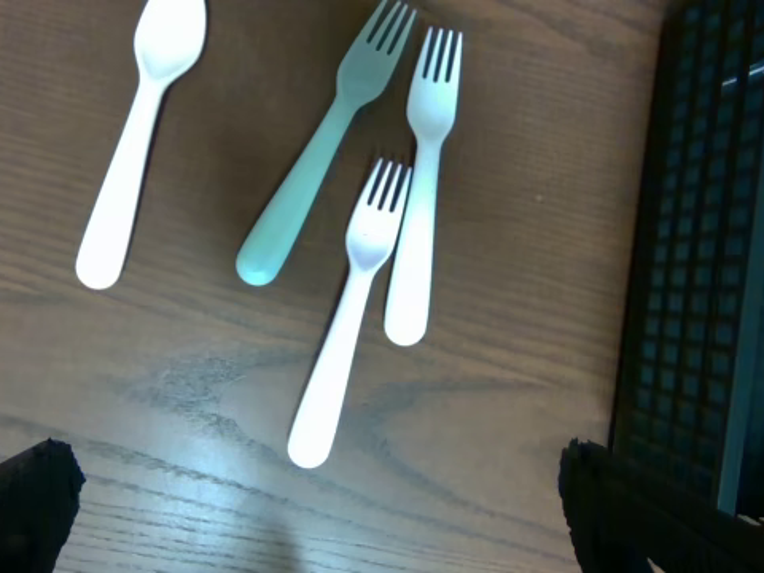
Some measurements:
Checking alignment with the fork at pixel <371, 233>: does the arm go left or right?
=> Right.
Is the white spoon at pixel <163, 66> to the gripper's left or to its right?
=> Left.
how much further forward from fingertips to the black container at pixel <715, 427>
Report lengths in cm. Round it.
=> 9 centimetres.
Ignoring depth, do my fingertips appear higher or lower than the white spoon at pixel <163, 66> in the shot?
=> Lower.
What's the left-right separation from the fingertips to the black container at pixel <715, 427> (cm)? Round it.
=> Right by 16 centimetres.
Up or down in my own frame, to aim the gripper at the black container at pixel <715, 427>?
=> Down.
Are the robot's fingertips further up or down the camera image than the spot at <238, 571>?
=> Up.
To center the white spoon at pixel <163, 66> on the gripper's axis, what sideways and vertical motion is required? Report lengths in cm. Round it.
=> Left by 8 centimetres, up by 6 centimetres.
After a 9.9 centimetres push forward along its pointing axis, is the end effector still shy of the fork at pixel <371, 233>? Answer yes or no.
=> Yes.
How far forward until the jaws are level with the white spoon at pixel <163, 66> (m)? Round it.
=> 0.21 metres.
